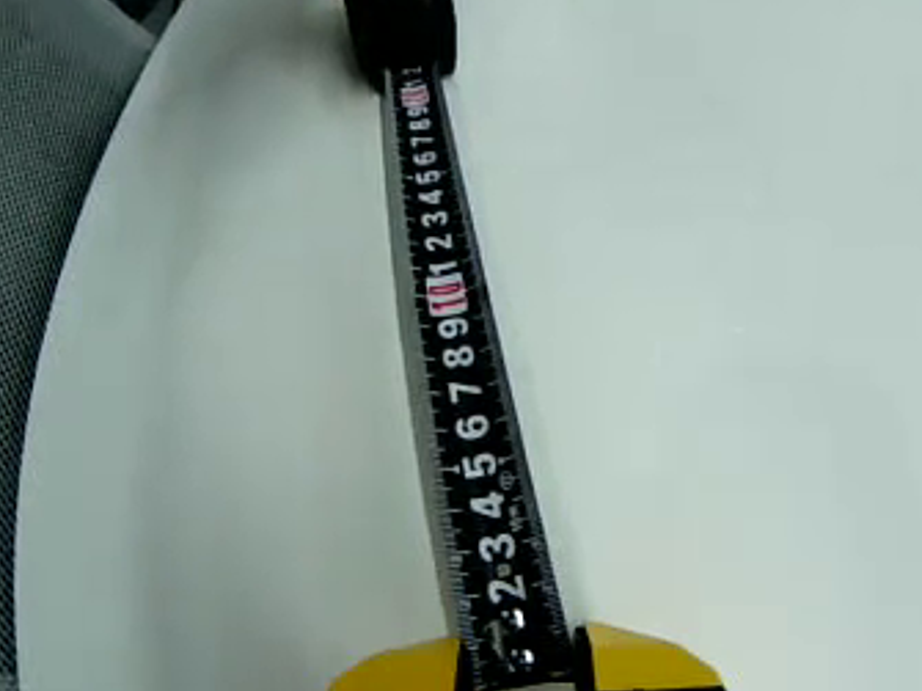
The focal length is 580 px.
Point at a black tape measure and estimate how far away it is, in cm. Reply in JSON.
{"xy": [483, 507], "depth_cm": 13.3}
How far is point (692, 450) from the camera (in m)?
0.152
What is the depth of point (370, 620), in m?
0.134
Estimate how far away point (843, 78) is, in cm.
23.3
